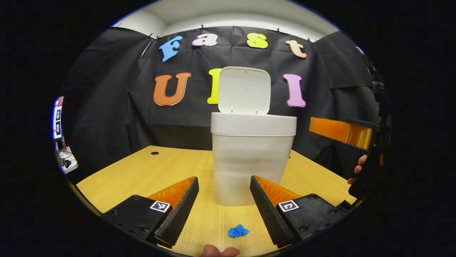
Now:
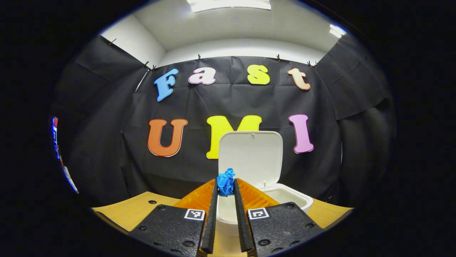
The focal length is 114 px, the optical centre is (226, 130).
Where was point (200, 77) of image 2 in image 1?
[203, 40]
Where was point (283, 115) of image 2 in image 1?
[278, 72]
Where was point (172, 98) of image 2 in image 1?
[177, 58]
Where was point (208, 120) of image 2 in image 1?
[209, 72]
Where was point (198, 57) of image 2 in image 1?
[201, 26]
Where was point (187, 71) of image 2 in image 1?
[190, 37]
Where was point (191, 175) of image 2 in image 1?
[193, 120]
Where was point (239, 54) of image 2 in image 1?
[240, 25]
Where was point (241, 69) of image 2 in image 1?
[241, 35]
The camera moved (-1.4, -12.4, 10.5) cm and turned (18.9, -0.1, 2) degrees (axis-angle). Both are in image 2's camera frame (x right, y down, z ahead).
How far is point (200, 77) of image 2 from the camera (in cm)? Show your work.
In image 1: (203, 40)
Lens distortion: too large to triangulate
Depth by eye ≈ 76.5 cm
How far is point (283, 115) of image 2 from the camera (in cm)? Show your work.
In image 1: (278, 72)
Lens distortion: too large to triangulate
Depth by eye ≈ 68.6 cm
